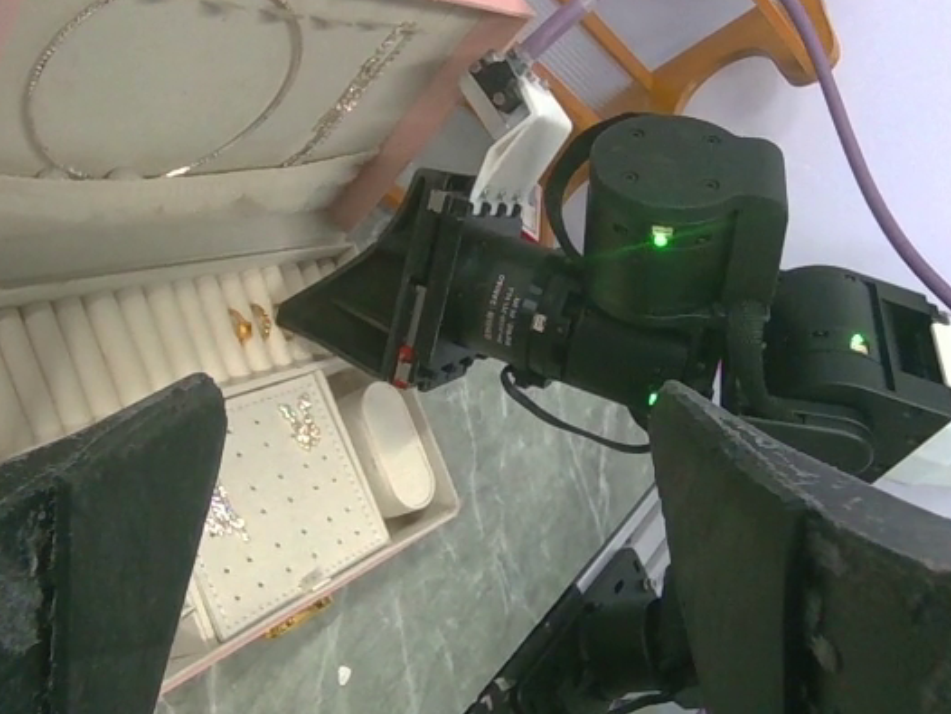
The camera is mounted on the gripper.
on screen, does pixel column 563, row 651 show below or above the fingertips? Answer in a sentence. In the shot, pixel column 563, row 651 is below the fingertips.
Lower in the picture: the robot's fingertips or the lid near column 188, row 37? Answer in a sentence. The robot's fingertips are lower in the picture.
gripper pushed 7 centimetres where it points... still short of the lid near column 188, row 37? yes
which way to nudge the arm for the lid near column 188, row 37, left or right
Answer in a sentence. To reach the lid near column 188, row 37, the hand has to go left.
